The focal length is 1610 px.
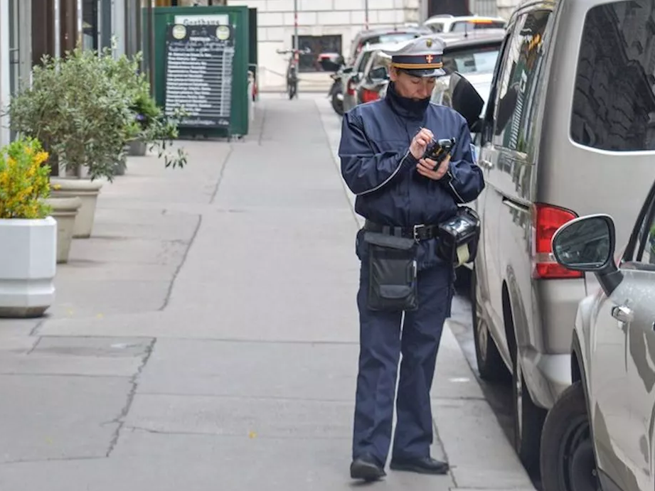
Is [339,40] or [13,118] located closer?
[13,118]

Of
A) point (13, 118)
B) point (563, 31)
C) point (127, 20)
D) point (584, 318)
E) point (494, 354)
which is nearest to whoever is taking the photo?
point (584, 318)

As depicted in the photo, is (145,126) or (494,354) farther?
(145,126)

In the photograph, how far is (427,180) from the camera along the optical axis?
6363mm

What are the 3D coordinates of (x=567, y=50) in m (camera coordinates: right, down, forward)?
(0.95, -0.78, 6.39)

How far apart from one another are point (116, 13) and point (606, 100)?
18.3 m

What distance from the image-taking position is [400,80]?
635 centimetres

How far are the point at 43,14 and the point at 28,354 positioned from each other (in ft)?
23.7

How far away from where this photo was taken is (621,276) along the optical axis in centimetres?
507

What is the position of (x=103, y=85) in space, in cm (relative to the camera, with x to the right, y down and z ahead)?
(-180, -128, 1290)

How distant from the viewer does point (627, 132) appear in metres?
6.25

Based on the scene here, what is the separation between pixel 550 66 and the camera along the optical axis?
644 cm

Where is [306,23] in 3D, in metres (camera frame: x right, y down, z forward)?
(-0.70, -7.33, 53.11)

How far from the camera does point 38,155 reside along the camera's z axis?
34.4 feet

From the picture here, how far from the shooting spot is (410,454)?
6.71m

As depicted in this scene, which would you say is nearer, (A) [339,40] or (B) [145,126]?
(B) [145,126]

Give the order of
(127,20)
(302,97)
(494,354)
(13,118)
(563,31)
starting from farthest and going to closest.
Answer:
(302,97), (127,20), (13,118), (494,354), (563,31)

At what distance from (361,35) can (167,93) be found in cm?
1412

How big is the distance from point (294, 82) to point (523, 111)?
3700 cm

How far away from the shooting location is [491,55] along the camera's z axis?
15061 millimetres

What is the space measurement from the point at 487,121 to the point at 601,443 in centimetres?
376

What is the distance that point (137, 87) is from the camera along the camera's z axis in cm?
1369

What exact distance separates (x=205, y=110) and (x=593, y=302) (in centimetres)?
2113
